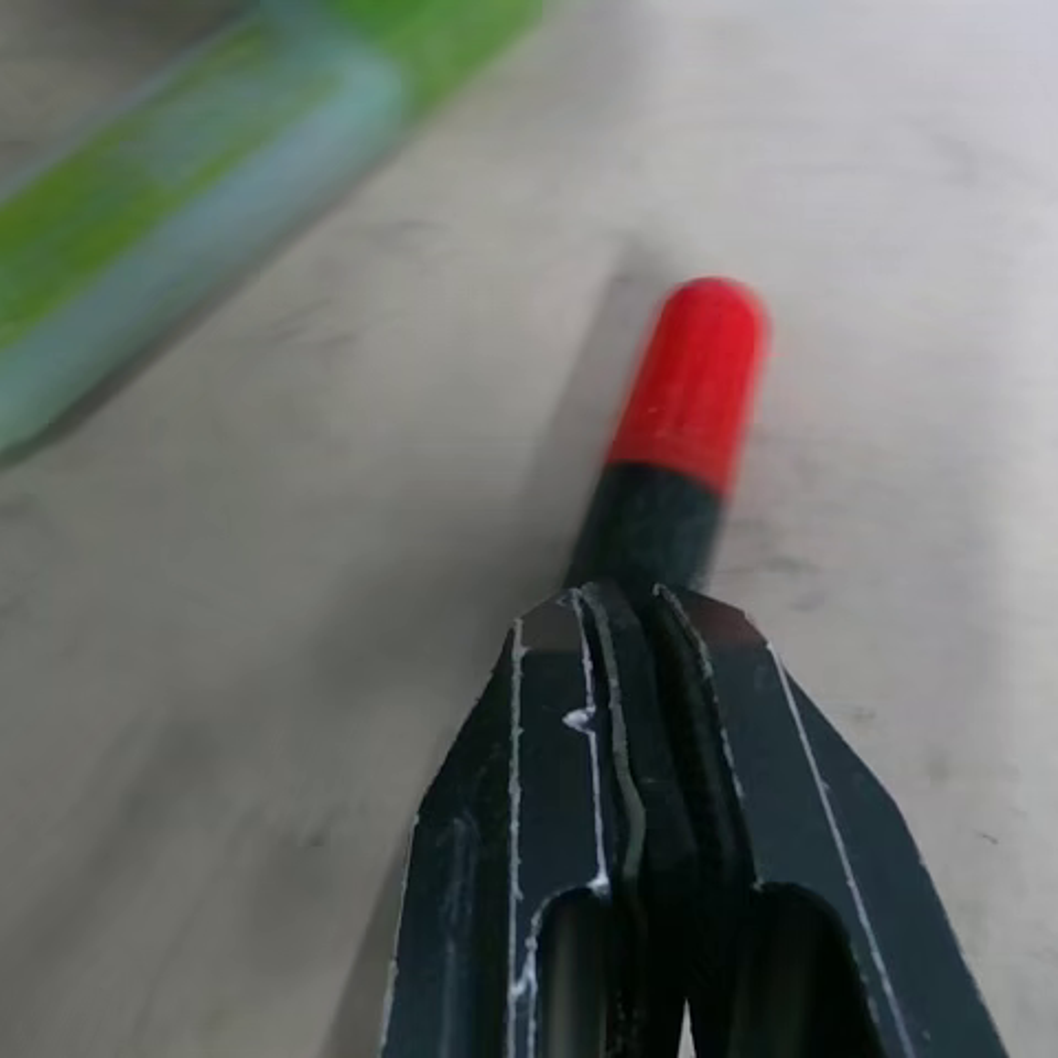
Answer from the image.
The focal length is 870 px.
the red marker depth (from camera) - 10 centimetres.
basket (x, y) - Not in frame.
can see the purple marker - No.
